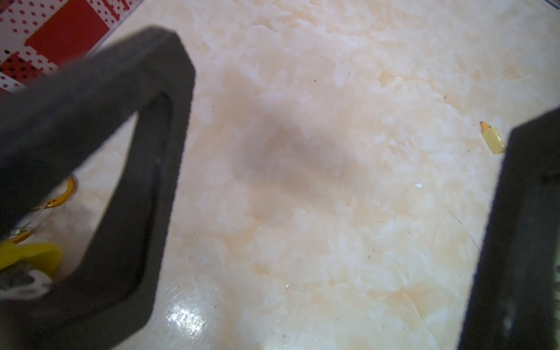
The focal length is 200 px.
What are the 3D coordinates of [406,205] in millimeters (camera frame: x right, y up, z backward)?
(138, -35, -211)

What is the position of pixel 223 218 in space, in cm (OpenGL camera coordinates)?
(-5.6, -4.5, -19.9)

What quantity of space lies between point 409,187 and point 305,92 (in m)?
0.15

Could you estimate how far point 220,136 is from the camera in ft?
0.71

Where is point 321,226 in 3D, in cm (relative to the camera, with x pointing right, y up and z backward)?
(4.4, -5.4, -20.5)

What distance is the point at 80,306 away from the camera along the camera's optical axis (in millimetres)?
54

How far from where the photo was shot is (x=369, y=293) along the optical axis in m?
0.20

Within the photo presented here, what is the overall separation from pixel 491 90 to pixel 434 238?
0.643ft

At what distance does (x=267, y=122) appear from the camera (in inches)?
8.91

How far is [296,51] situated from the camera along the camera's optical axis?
0.25 m

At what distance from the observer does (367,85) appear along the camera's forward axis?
0.793ft

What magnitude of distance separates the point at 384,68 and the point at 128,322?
30.8 cm

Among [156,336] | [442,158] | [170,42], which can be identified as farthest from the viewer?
[442,158]

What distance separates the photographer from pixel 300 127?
0.23m

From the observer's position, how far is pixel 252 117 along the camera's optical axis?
8.91 inches

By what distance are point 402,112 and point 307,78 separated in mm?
120

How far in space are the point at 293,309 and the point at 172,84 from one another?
19.7cm

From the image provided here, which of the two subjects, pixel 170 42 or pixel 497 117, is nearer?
pixel 170 42

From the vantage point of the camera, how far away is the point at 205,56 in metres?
0.24

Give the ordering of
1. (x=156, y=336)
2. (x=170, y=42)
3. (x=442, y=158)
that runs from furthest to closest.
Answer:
(x=442, y=158)
(x=156, y=336)
(x=170, y=42)
